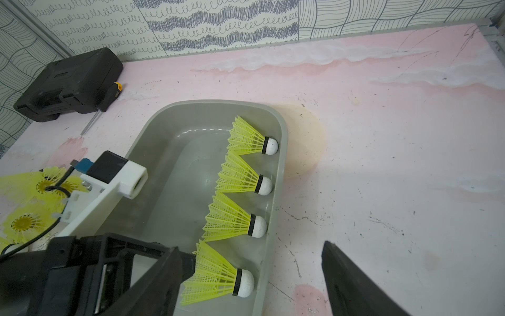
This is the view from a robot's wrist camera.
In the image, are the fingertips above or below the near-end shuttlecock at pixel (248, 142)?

below

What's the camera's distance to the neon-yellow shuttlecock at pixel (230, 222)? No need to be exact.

22 cm

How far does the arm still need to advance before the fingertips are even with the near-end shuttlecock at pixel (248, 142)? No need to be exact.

19 cm

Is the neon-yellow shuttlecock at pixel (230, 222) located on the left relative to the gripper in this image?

yes

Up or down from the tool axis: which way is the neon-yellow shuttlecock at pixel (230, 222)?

down

